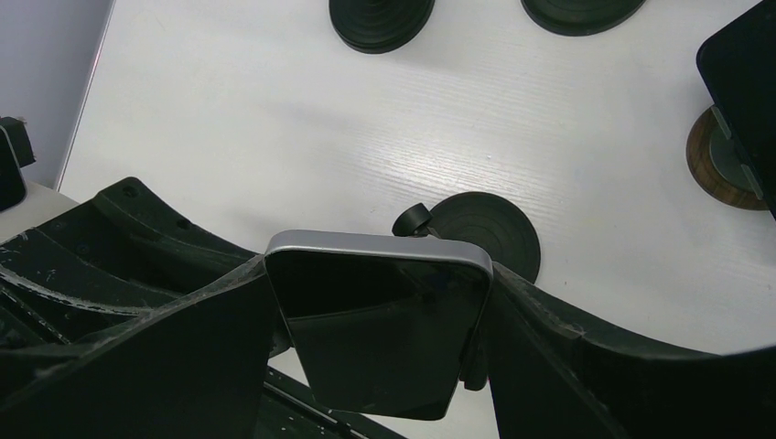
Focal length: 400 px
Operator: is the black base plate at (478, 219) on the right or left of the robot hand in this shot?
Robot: Right.
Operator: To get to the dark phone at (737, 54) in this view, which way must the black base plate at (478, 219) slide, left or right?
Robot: Right.
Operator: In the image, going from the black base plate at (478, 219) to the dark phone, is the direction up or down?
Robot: Up.
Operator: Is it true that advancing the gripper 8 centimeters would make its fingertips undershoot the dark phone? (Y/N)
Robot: Y.
